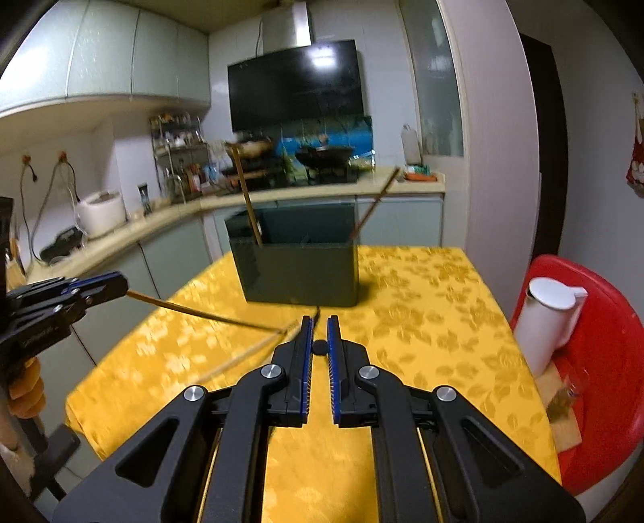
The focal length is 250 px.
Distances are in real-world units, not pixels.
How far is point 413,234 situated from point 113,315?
1262 millimetres

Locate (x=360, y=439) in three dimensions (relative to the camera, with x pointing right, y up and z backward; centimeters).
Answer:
(3.9, -17.1, -19.5)

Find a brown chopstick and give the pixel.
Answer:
[201, 314]

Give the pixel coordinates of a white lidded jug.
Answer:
[548, 318]

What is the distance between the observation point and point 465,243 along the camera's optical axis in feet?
2.44

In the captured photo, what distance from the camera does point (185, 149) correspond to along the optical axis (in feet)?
4.36

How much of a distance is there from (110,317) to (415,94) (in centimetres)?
189.9

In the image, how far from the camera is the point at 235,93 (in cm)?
125.2

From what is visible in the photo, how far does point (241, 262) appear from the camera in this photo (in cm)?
41.3

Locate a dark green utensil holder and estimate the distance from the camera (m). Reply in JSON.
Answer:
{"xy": [298, 274], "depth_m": 0.394}

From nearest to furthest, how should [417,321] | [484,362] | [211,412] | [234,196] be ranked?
[211,412] < [484,362] < [417,321] < [234,196]

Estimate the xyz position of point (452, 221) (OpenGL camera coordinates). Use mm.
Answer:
(519, 168, -862)

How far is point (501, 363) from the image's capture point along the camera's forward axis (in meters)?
0.24

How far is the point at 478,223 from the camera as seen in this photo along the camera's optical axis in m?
0.71

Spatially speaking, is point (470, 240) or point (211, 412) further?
point (470, 240)

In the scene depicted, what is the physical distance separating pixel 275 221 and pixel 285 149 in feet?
4.25

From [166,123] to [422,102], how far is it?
60.10 inches

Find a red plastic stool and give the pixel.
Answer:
(604,382)

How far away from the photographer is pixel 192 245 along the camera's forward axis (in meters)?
1.13

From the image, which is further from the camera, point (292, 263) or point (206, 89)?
point (206, 89)

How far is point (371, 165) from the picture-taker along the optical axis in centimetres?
145.2

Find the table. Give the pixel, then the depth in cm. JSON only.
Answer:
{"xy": [423, 322], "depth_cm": 34.3}
